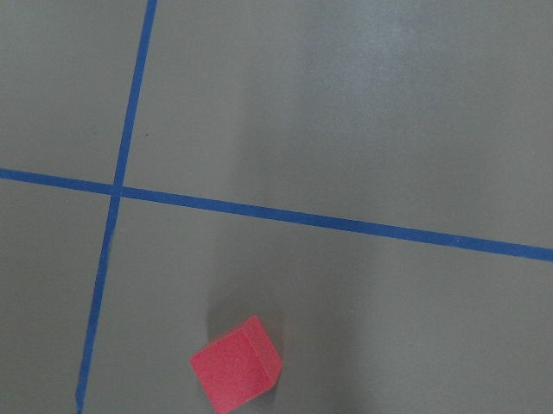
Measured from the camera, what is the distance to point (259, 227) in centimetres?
35.8

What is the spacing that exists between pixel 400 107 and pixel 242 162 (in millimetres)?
147

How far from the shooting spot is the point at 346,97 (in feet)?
1.160

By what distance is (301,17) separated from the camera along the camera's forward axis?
366 mm

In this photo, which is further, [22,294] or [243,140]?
[22,294]

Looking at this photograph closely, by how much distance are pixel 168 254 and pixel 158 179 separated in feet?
0.231

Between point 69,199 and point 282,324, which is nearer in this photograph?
point 282,324

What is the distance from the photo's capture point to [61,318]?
0.381m

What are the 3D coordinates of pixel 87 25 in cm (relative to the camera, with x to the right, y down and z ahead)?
(-19.1, -18.2, 40.1)

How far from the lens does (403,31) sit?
0.350 meters

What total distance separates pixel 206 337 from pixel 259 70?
0.249 metres

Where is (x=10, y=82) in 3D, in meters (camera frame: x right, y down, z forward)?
(-0.275, -0.128, 0.410)

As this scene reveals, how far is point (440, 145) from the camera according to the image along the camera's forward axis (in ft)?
1.109

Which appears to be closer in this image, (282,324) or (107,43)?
(282,324)

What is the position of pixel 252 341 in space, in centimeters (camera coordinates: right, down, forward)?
(-1.8, 10.4, 30.5)

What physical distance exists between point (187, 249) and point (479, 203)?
0.838 feet

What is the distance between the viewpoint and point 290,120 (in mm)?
360

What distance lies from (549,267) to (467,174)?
9.8cm

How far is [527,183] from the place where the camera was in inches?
12.81

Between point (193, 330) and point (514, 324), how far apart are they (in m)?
0.271

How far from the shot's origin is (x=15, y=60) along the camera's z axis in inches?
16.20
